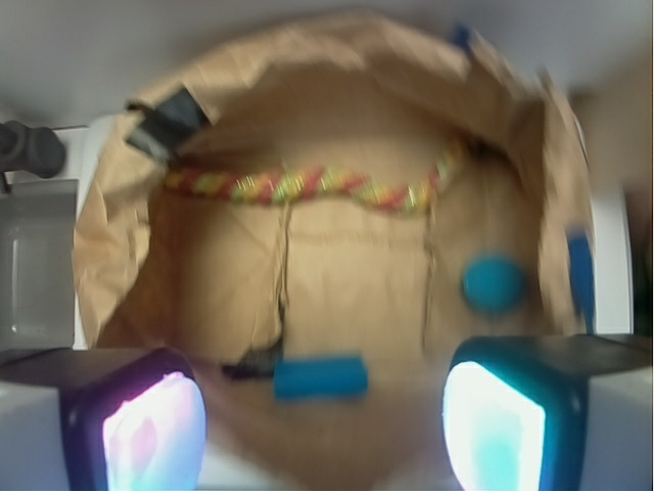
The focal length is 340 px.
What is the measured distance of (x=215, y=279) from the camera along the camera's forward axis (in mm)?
254

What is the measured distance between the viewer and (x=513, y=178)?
0.774ft

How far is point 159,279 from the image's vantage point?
0.824ft

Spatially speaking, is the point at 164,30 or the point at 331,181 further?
the point at 331,181

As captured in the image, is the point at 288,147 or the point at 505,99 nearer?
the point at 505,99

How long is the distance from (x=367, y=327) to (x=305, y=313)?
4.7 cm

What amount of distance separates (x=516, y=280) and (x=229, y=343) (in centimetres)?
20.3

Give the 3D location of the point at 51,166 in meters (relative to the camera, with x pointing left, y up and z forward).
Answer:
(0.227, 0.073, 0.279)

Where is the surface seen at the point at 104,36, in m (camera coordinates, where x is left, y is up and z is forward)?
(0.124, 0.128, 0.188)

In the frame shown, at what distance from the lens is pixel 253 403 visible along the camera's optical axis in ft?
0.692

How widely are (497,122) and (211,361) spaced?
9.55 inches

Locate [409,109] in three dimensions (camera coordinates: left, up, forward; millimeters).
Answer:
(-71, 101, 239)

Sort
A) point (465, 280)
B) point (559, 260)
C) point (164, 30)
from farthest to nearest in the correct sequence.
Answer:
1. point (465, 280)
2. point (164, 30)
3. point (559, 260)

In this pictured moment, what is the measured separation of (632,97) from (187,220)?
1.067 ft

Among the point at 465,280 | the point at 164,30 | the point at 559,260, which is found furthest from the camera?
the point at 465,280

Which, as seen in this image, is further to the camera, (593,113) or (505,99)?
(593,113)

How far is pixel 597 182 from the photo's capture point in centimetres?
24.4

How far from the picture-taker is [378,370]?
0.795ft

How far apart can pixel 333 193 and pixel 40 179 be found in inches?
10.58

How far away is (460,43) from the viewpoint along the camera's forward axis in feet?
0.503

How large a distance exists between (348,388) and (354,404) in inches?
0.54

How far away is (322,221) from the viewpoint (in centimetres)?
25.4

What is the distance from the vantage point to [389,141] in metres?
0.258
